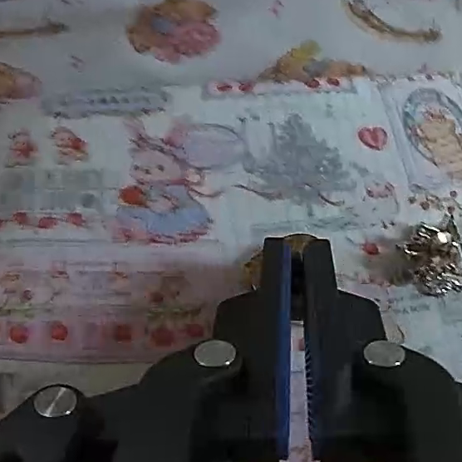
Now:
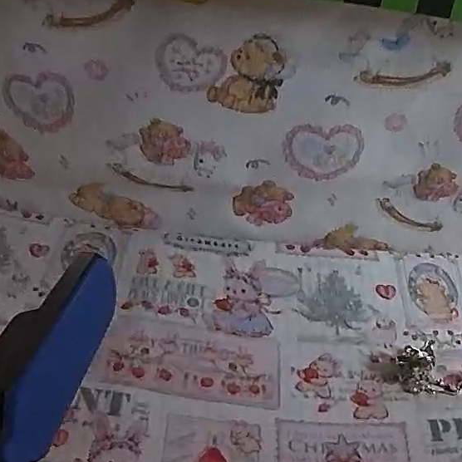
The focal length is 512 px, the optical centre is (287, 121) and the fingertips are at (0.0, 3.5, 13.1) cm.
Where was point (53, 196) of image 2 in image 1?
out of view
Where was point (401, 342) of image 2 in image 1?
[407, 216]
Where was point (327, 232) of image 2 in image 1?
[276, 57]
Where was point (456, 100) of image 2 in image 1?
out of view
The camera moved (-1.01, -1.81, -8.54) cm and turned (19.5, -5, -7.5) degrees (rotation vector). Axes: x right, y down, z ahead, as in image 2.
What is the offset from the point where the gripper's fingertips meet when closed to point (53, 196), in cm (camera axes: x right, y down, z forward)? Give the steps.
In image 1: out of view, so can't triangulate
Depth by eye ≈ 24.1 cm
Right of the camera ≈ -12.0 cm
Down from the camera ≈ 3.8 cm
From the fingertips = (right, down, depth) - fingertips = (-12.0, 3.8, 24.1) - (0.0, 3.5, 13.1) = (-12.0, 0.3, 11.0) cm
Between the fingers? no
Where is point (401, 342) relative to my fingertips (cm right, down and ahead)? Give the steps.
In image 1: (407, 216)
Lens distortion: too large to triangulate
Depth by eye ≈ 21.8 cm
Right of the camera ≈ 5.3 cm
Down from the camera ≈ 10.2 cm
From the fingertips = (right, down, depth) - fingertips = (5.3, 10.2, 21.8) - (0.0, 3.5, 13.1) = (5.3, 6.7, 8.7) cm
Between the fingers? no
